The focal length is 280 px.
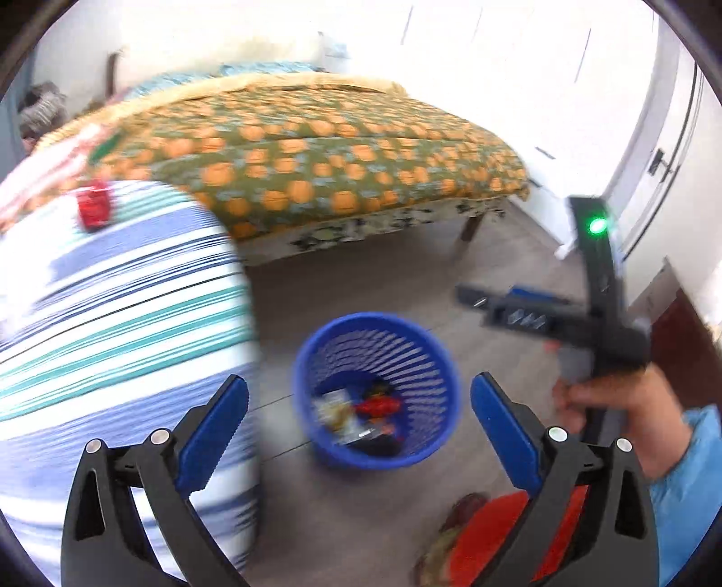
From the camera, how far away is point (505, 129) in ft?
4.42

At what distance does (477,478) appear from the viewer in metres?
0.54

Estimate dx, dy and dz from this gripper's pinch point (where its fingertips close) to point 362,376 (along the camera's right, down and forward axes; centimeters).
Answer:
(0.5, 12.4, 45.3)

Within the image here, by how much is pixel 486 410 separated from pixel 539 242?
68.50 inches

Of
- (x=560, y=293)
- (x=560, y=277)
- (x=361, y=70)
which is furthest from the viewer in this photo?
(x=361, y=70)

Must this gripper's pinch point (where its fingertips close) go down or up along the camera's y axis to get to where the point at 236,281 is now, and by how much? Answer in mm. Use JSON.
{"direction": "up", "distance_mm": 51}

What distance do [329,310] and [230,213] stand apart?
0.43 m

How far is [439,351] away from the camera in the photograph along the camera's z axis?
0.44m

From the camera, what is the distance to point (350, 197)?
50.4cm

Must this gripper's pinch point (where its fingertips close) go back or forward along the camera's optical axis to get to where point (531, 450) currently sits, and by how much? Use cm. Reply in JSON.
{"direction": "back", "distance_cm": 7.0}

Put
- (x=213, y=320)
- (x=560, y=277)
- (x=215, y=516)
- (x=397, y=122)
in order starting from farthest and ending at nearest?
1. (x=560, y=277)
2. (x=397, y=122)
3. (x=213, y=320)
4. (x=215, y=516)

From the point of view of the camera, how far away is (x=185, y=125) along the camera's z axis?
1.324 feet

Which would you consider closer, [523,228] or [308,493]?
[308,493]

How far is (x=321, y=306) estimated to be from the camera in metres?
0.78

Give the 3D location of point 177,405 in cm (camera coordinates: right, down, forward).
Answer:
(-10.0, 5.7, 12.0)

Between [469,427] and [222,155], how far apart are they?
2.684ft

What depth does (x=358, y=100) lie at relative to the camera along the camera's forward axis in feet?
2.60

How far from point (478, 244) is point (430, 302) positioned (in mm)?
528

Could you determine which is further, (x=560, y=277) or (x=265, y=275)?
(x=560, y=277)

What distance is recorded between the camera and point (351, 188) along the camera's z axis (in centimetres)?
50.2

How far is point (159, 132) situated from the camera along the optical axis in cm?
36.2

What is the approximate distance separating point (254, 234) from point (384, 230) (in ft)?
1.38

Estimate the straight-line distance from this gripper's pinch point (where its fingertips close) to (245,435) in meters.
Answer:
0.07

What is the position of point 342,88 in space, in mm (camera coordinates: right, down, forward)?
(-83, -1000, 1009)

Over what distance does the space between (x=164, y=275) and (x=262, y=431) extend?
47.0 cm

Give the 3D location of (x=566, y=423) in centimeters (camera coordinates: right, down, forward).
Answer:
(16.1, 9.4, 15.5)
